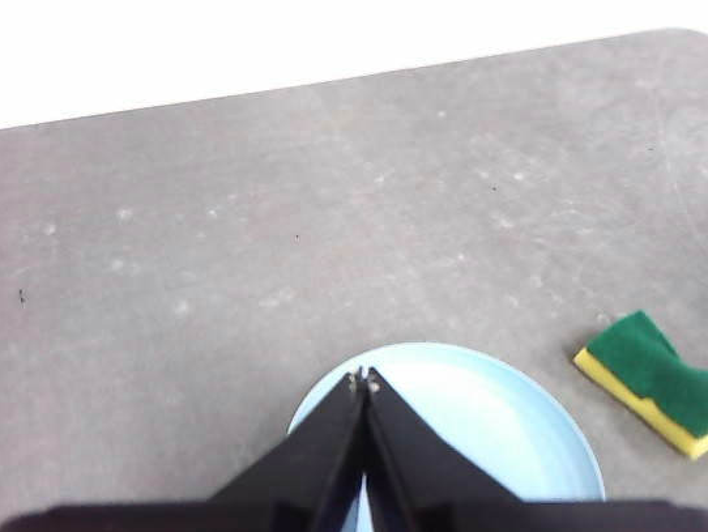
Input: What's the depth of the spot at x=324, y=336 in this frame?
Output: About 19 in
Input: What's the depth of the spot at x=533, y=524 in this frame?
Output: About 2 in
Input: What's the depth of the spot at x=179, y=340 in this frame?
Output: About 18 in
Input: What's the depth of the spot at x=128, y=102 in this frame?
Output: About 28 in
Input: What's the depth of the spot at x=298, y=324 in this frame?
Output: About 19 in
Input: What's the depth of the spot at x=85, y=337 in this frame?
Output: About 18 in
